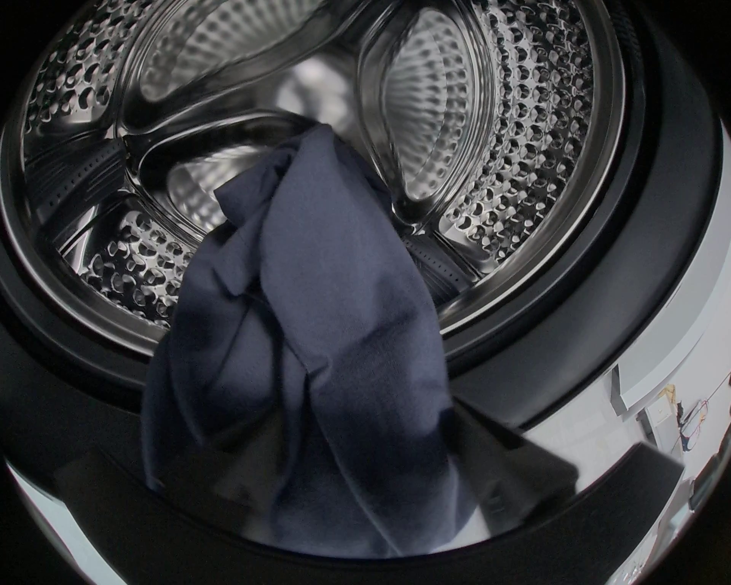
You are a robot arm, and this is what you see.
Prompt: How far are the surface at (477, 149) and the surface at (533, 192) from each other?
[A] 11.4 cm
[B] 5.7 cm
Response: A

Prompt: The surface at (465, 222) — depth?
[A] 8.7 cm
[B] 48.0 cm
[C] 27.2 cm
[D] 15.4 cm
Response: C

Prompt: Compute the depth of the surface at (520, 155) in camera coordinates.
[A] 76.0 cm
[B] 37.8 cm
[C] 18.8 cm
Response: C

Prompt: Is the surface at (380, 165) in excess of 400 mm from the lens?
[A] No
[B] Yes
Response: A

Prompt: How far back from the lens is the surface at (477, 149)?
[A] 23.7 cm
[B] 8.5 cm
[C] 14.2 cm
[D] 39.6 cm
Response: A

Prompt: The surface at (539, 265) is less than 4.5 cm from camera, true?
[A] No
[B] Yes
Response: A

